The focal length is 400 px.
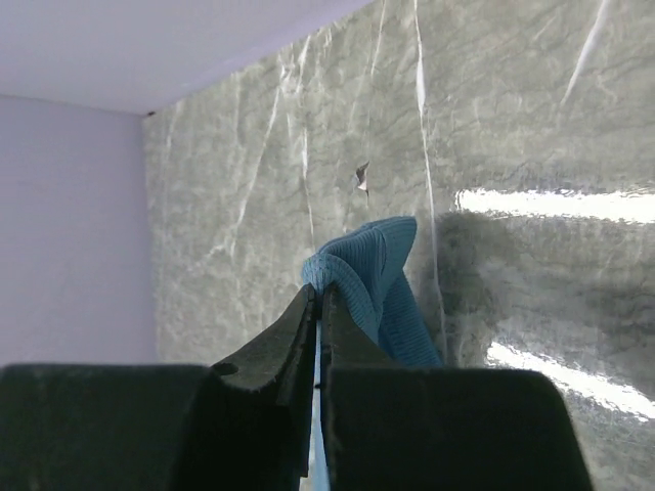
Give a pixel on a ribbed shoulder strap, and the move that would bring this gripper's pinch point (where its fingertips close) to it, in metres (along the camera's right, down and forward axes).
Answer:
(374, 256), offset (0.020, -0.013, 0.008)

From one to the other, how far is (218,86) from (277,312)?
0.215 m

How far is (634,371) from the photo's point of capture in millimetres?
127

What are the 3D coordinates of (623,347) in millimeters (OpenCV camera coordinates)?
(93, 34, 128)

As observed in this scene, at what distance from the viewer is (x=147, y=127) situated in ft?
1.896

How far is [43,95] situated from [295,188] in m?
0.468

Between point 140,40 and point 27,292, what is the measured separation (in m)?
0.480

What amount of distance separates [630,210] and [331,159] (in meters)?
0.157

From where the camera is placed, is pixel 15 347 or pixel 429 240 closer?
pixel 429 240

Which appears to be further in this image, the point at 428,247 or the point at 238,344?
the point at 238,344

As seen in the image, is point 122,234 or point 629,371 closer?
point 629,371

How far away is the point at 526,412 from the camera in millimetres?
31

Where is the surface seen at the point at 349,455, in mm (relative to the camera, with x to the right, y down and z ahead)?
(1, 16, 29)

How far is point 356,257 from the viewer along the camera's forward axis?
154mm

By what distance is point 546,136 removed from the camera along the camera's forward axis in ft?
0.466

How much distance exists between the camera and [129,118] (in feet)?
2.083

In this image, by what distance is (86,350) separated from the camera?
63.8 cm

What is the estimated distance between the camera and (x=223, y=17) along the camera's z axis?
24.0 cm
